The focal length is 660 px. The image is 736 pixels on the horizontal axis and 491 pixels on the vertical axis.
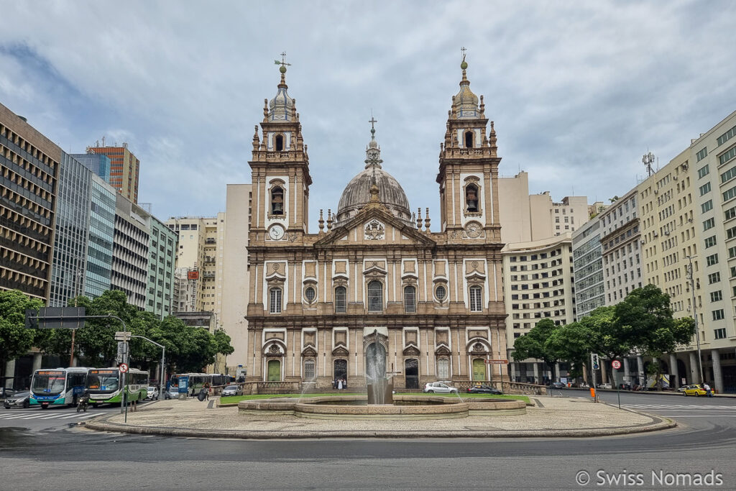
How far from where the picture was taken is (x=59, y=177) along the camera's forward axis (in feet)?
235

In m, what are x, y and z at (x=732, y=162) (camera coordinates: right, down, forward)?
(32.35, -7.39, 58.25)

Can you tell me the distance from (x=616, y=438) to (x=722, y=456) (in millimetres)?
4792

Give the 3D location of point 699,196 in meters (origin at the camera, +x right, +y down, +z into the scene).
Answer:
(32.54, -4.79, 64.44)

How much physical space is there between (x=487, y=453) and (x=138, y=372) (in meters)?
34.8

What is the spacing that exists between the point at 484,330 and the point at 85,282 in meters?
47.8

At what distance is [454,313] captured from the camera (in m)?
60.5

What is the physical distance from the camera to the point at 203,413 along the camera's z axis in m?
31.9

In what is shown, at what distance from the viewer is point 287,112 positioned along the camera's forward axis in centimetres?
6688

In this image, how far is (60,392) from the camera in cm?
3984

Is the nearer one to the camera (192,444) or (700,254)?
(192,444)

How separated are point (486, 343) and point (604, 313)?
16.6 m

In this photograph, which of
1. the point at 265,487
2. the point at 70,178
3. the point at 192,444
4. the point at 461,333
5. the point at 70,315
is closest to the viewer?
the point at 265,487

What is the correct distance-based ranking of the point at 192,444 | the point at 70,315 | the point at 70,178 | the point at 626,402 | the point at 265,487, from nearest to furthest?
the point at 265,487 < the point at 192,444 < the point at 70,315 < the point at 626,402 < the point at 70,178

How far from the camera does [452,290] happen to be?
6159cm

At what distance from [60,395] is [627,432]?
32849mm

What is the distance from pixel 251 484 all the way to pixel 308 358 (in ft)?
161

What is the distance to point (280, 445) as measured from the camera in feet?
60.1

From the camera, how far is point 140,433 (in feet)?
73.4

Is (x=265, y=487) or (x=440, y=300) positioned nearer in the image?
(x=265, y=487)

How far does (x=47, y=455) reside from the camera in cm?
1614

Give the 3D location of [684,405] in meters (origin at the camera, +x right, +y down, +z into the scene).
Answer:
(18.95, 9.59, 39.31)
